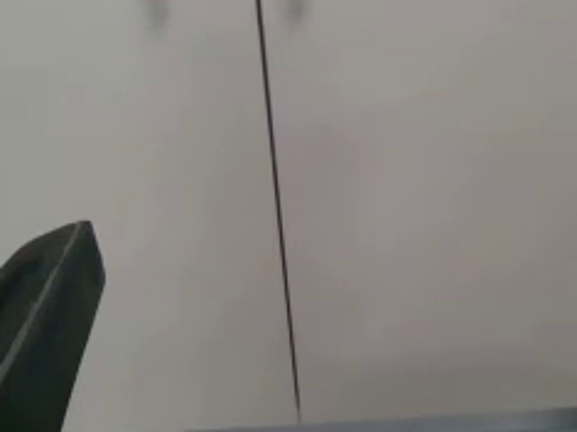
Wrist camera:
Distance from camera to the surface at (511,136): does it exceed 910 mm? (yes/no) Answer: no
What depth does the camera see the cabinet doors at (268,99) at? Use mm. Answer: 506
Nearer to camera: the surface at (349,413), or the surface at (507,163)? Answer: surface at (507,163)
